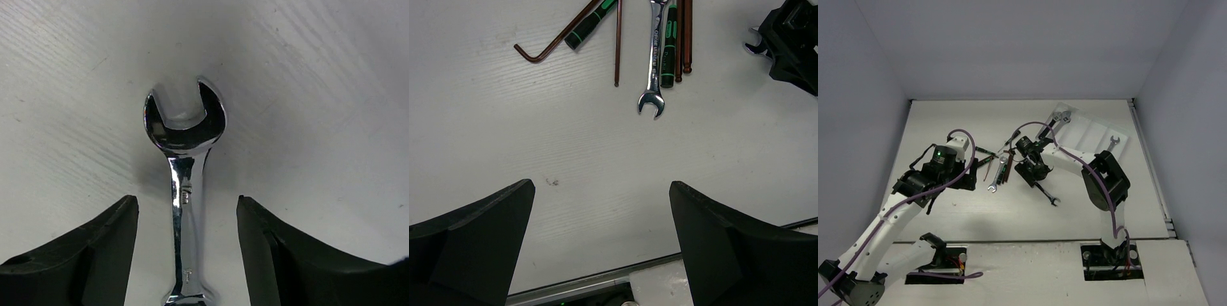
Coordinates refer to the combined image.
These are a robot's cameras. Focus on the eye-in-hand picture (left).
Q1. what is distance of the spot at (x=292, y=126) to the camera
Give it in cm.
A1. 13.9cm

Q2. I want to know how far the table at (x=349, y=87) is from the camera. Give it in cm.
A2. 12.9cm

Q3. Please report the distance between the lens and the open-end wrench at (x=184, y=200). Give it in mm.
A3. 159mm

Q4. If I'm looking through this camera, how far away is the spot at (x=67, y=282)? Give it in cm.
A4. 6.5cm

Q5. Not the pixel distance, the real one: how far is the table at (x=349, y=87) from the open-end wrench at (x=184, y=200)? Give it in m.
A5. 0.090m

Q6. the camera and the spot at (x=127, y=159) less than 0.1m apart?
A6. no

